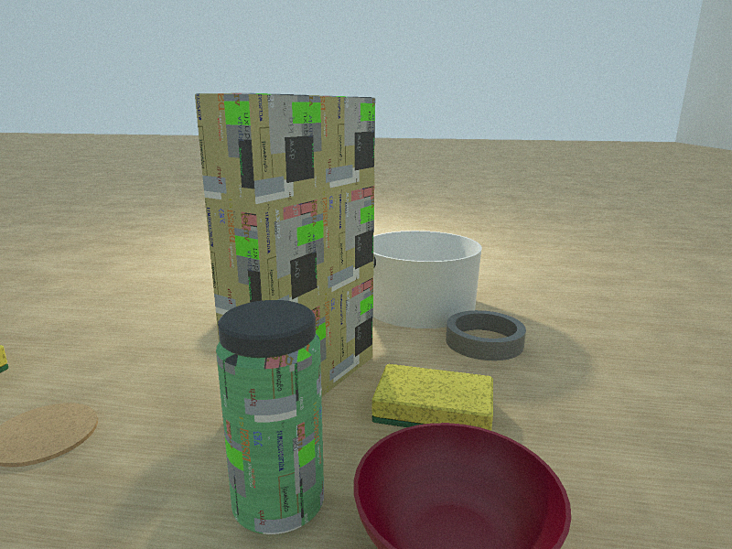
The sponge at (432, 397) closer than the jar at (272, 414)? Reply YES or NO.
=> NO
the coaster at (45, 433) vs the spot at (496, 284), which is further away
=> The spot at (496, 284)
Camera-to-spot at (321, 269) range in inches?
=> Approximately 19 inches
